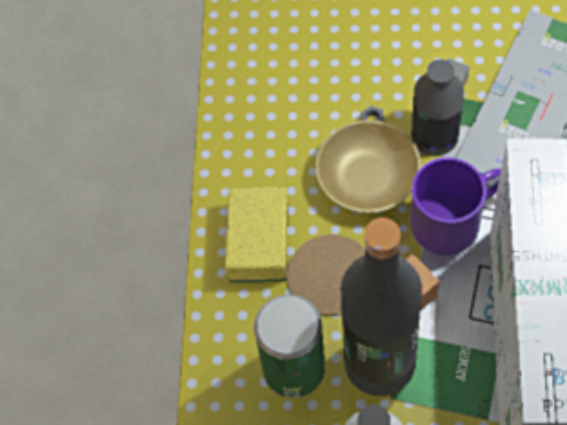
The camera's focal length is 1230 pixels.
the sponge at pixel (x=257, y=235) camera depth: 4.4 ft.
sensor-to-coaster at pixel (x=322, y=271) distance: 4.4 ft.
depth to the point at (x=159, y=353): 7.6 ft.
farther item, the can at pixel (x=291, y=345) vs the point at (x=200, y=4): The point at (x=200, y=4).
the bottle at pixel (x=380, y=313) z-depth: 3.7 ft.
